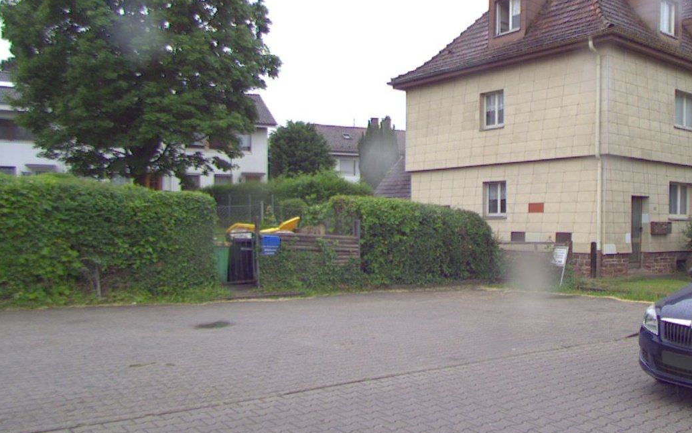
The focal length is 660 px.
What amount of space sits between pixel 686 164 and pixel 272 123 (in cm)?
2993

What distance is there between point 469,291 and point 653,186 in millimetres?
6762

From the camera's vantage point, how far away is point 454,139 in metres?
21.2

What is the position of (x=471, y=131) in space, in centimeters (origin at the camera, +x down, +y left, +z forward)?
(-258, -394, 2061)

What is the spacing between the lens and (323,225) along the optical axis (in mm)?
16408

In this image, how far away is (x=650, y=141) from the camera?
693 inches

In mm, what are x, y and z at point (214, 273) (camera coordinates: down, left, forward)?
(1075, 2518, 13387)

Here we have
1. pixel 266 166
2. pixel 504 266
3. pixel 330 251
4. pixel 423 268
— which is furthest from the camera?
pixel 266 166

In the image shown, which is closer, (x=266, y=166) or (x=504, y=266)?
(x=504, y=266)

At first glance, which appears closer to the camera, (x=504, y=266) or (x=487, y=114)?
(x=504, y=266)

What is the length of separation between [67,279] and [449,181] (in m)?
12.6

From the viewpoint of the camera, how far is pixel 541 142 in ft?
60.0

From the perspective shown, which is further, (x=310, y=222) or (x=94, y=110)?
(x=94, y=110)

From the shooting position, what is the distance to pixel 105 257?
40.7 ft

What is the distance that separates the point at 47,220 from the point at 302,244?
4.81 metres

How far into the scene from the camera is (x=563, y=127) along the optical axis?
17710 mm

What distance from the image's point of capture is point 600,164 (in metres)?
16.8

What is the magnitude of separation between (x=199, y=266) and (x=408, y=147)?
11.5 meters

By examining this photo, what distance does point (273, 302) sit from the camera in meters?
12.7

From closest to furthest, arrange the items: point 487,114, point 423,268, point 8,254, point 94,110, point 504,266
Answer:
point 8,254 < point 423,268 < point 504,266 < point 487,114 < point 94,110

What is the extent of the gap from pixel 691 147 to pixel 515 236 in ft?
19.7

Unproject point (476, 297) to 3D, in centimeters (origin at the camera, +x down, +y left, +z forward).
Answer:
(166, -279, 1389)

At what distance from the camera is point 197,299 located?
12.6 meters
